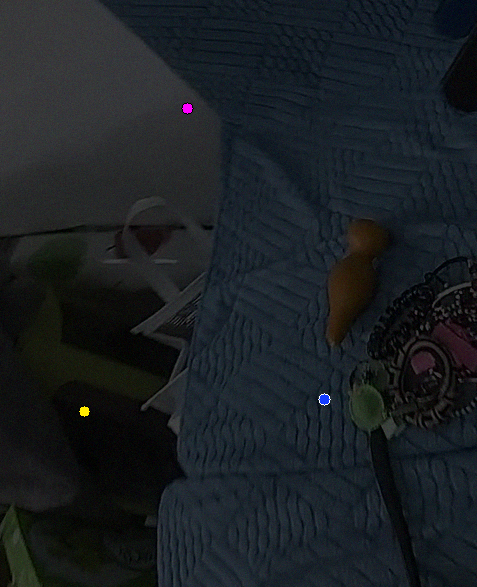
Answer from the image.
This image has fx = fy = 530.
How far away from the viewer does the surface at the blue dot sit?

0.32 m

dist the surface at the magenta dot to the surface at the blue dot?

0.47 m

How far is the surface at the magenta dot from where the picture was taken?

0.65 m

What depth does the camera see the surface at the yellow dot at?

0.78 m

